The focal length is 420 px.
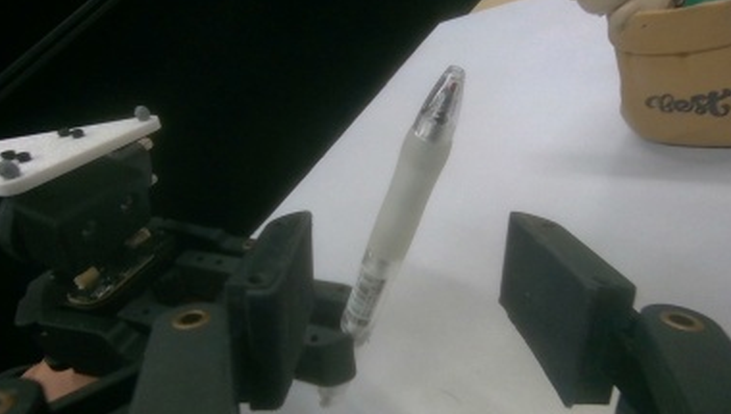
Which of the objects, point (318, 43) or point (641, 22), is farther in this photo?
point (318, 43)

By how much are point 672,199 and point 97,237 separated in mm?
251

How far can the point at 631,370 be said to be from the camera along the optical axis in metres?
0.07

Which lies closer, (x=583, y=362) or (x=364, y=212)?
(x=583, y=362)

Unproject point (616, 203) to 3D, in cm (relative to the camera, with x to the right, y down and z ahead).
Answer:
(12.9, -0.2, 21.1)

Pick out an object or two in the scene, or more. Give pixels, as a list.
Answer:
- clear barrel (410, 185)

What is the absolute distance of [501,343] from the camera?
198 millimetres

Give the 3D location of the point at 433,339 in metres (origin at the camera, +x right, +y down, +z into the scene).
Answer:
(0.037, 0.072, 0.225)

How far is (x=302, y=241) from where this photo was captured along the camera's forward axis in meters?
0.09

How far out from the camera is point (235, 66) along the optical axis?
114.2 cm

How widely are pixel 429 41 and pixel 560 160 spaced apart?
0.35m

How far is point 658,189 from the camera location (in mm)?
201

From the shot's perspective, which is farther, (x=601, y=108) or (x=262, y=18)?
(x=262, y=18)

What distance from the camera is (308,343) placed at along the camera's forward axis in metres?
0.14

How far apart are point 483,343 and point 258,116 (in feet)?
3.61

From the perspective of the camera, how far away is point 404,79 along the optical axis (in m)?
0.51

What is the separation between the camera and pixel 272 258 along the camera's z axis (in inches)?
3.03

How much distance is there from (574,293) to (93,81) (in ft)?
3.86
